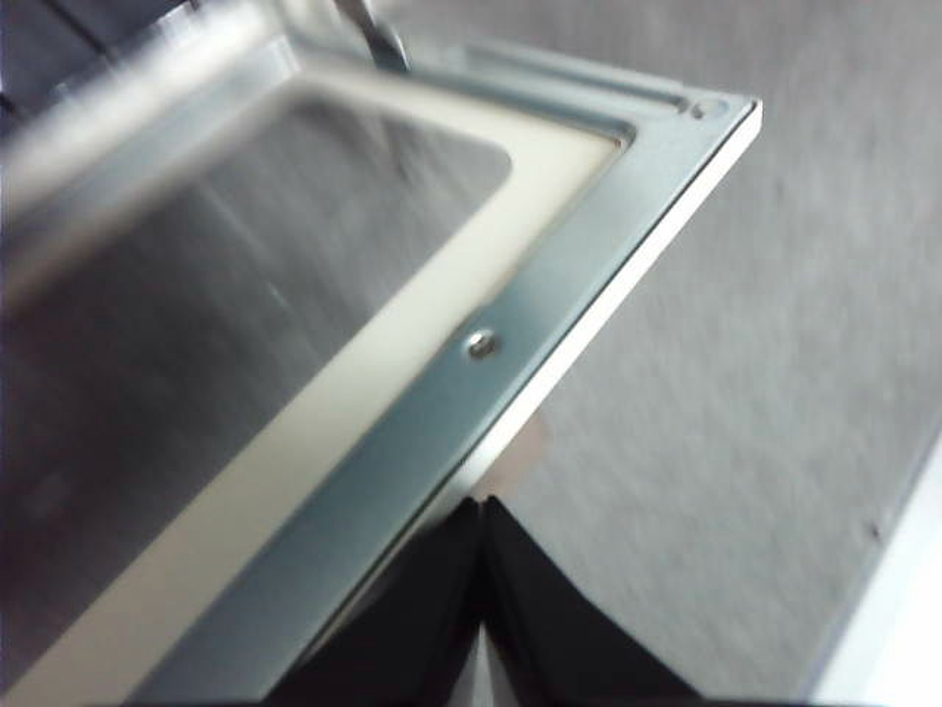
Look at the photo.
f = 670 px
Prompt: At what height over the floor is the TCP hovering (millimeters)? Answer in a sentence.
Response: I'd estimate 126mm.

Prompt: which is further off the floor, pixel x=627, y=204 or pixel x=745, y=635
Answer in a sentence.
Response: It's pixel x=627, y=204.

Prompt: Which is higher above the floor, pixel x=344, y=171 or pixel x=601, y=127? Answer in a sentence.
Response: Pixel x=601, y=127 is higher.

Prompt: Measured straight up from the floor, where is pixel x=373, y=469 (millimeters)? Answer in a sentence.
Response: It's 122mm up.

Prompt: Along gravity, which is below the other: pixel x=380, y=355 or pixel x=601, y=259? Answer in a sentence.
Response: Pixel x=380, y=355 is lower.

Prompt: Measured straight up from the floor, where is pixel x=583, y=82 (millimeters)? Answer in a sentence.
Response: Its height is 105mm.

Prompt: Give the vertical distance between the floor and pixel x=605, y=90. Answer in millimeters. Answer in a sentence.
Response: It's 112mm up.

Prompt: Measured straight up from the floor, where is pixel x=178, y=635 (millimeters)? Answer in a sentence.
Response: It's 110mm up.

